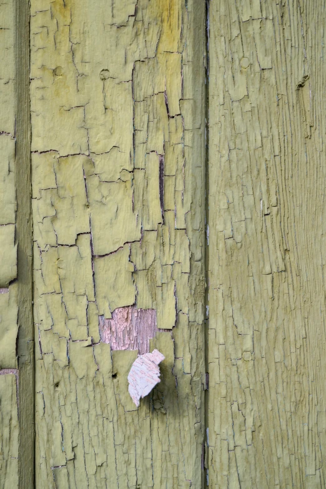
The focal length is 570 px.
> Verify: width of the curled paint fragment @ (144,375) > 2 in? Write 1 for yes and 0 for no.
0
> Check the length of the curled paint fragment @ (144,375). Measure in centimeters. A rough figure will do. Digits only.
4
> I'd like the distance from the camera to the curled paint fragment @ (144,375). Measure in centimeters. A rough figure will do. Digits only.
36
